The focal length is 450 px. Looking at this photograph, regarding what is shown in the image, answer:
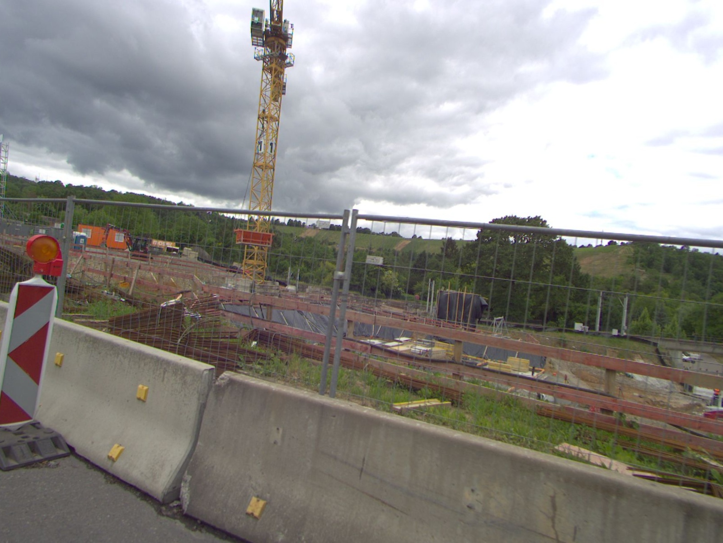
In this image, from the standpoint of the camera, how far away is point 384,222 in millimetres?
3043

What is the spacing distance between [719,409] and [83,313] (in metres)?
42.5

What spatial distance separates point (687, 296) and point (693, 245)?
258mm

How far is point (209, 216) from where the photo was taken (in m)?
3.84

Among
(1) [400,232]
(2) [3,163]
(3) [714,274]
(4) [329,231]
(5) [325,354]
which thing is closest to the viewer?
(3) [714,274]

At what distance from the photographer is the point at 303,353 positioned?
7373mm

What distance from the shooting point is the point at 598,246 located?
260cm

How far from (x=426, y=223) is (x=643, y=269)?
1219 millimetres

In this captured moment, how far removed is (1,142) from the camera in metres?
36.5

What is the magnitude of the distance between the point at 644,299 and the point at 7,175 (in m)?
47.6

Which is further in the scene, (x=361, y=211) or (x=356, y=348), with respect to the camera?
(x=356, y=348)

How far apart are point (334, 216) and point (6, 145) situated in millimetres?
46330

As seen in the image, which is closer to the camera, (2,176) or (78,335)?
(78,335)

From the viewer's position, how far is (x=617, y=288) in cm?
255

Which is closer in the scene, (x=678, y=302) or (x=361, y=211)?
(x=678, y=302)

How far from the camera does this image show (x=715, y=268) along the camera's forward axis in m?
2.39

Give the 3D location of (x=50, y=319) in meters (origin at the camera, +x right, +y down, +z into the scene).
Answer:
(-2.46, 0.36, 3.41)

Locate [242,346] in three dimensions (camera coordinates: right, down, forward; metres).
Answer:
(-1.99, 1.21, 7.32)

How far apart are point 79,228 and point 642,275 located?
4.42 meters

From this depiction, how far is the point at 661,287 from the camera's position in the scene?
2454 mm

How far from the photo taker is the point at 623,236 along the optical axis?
101 inches

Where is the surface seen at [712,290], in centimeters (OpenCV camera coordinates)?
(182, 10, 241)

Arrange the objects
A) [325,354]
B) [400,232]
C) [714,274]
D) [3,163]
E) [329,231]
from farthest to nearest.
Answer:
[3,163] > [325,354] > [329,231] > [400,232] > [714,274]
